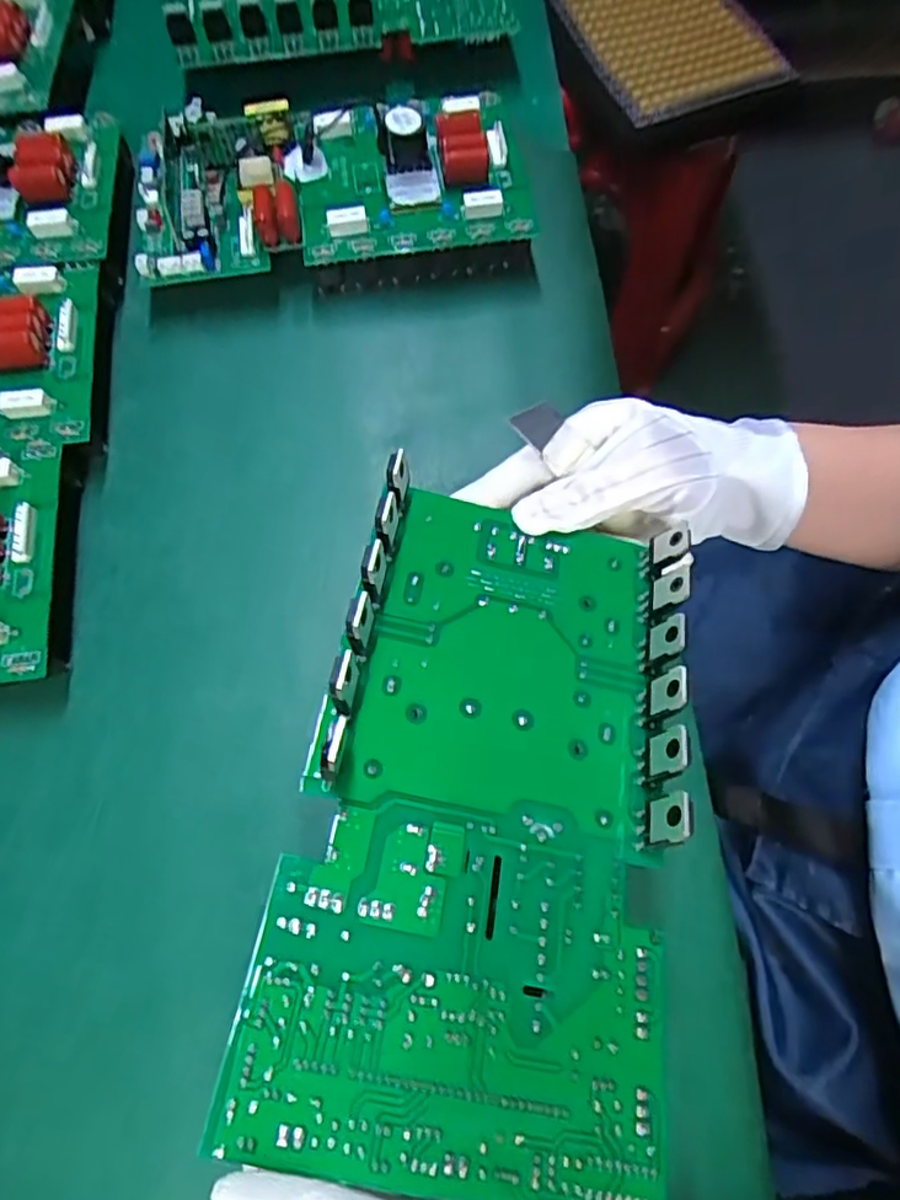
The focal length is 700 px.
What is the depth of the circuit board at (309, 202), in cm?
41.6
